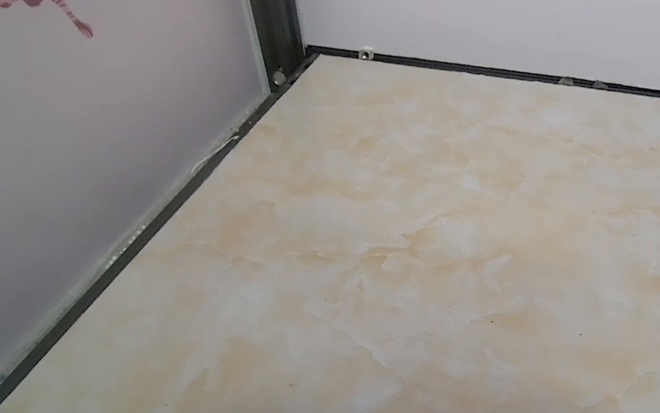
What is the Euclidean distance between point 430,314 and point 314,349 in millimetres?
58

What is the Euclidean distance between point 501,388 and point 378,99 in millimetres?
245

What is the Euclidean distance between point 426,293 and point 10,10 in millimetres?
257

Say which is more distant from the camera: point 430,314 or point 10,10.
point 10,10

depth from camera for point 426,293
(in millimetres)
242

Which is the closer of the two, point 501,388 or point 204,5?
point 501,388

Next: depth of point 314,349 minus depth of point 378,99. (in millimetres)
-159

